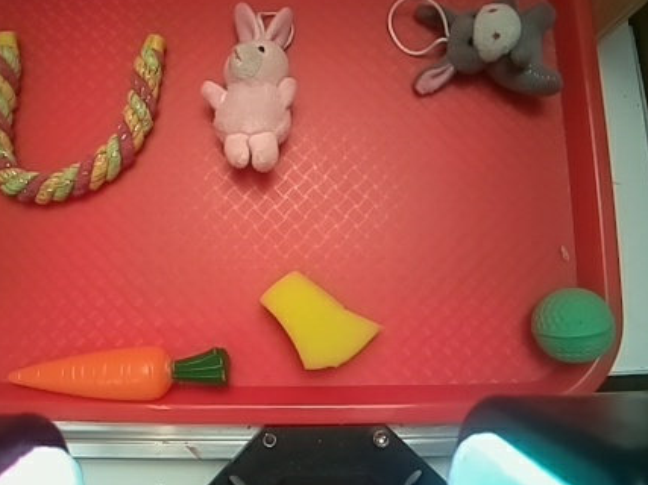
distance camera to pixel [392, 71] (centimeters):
30
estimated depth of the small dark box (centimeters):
Not in this picture
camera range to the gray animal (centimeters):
28
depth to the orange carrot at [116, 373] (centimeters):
24
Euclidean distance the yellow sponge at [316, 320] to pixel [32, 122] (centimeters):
20
